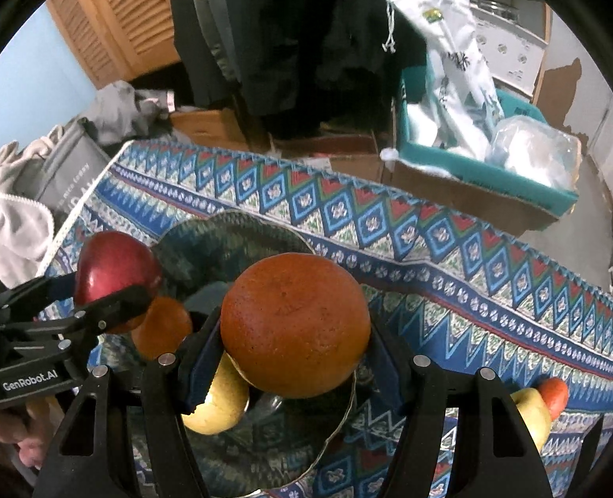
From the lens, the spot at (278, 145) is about 69.3 cm away.
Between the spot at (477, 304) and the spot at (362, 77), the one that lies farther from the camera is the spot at (362, 77).
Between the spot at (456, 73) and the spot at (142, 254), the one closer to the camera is the spot at (142, 254).
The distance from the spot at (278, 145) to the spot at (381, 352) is 71.5 cm.
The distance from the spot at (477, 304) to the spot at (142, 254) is 25.7 cm.
